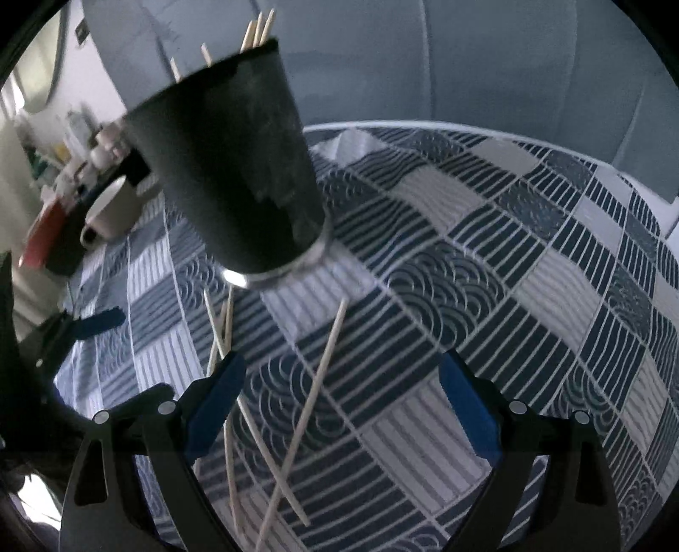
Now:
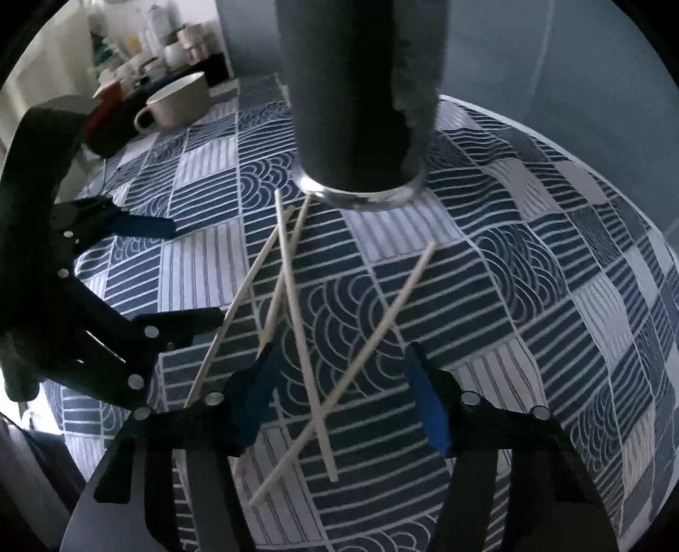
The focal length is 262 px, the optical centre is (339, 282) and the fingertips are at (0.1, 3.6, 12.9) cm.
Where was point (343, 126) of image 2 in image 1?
[226, 230]
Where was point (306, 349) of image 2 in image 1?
[256, 426]
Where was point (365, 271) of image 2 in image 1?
[289, 347]
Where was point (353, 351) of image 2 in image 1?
[294, 419]
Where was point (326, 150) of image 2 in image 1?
[226, 250]
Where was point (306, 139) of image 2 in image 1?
[208, 244]
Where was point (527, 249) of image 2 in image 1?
[449, 265]
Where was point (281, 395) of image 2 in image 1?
[250, 466]
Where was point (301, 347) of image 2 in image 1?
[252, 425]
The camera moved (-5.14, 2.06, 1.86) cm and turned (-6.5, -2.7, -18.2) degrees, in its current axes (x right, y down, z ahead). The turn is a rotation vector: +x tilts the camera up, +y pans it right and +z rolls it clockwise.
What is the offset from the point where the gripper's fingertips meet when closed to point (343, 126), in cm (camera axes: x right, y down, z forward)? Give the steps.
Match in image 1: (226, 230)
Lens distortion: too large to triangulate
Estimated depth ≈ 13.6 cm
Right of the camera ≈ 0.2 cm
Down from the camera ≈ -9.3 cm
Offset = (right, down, depth) − fingertips = (0.2, -9.3, 13.6) − (0.1, 3.6, 12.9) = (0.1, -12.9, 0.7) cm
Would closing now pinch that exact spot? no
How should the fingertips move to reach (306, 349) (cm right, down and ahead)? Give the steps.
Match in image 1: (256, 426)
Lens distortion: too large to triangulate
Estimated depth ≈ 13.3 cm
Right of the camera = (x − centre x) × depth / focal length = (306 − 339) × 13.3 / 262 = -1.7 cm
Down from the camera = (y − centre y) × depth / focal length = (349 − 282) × 13.3 / 262 = 3.4 cm
Offset = (right, down, depth) − fingertips = (-1.7, 3.4, 13.3) − (0.1, 3.6, 12.9) = (-1.8, -0.2, 0.4) cm
Would closing now pinch that exact spot? yes
